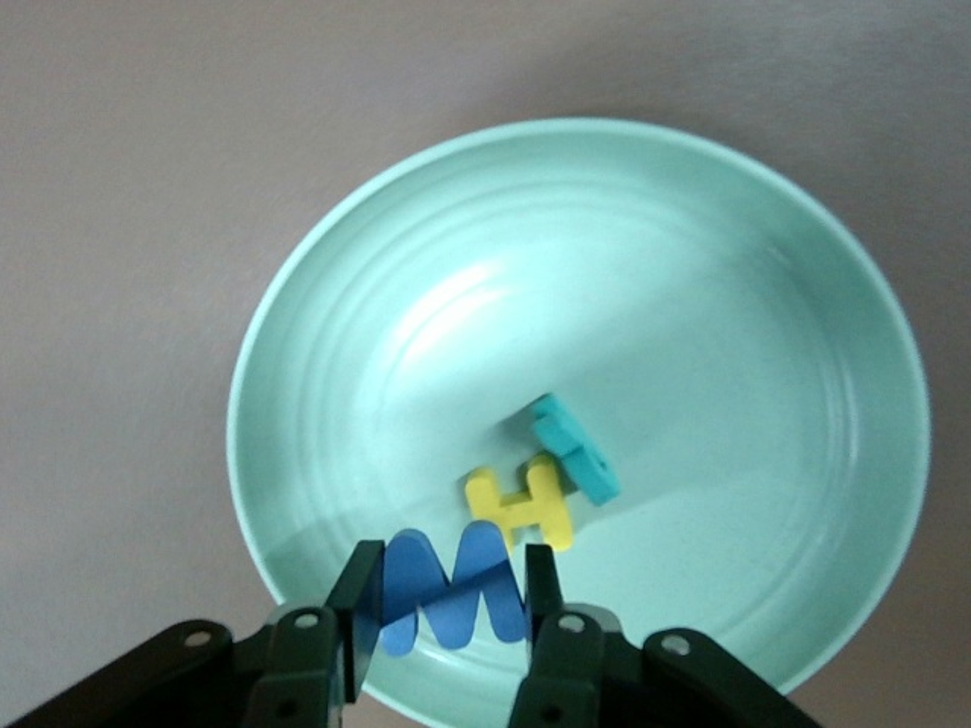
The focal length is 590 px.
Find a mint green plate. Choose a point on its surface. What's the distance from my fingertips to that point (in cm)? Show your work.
Where the fingertips would meet: at (453, 592), depth ≈ 16.4 cm
Mint green plate: at (628, 269), depth ≈ 17.2 cm
Forward = object depth - fingertip depth = 17.2 - 16.4 = 0.8 cm
Right of the fingertips ≈ 5.1 cm
Down from the fingertips ≈ -9.2 cm
Total distance = √(forward² + right² + down²) = √(0.8² + 5.1² + (-9.2)²) = 10.5 cm
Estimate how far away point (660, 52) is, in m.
0.16
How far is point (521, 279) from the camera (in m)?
0.18
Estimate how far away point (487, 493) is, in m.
0.19
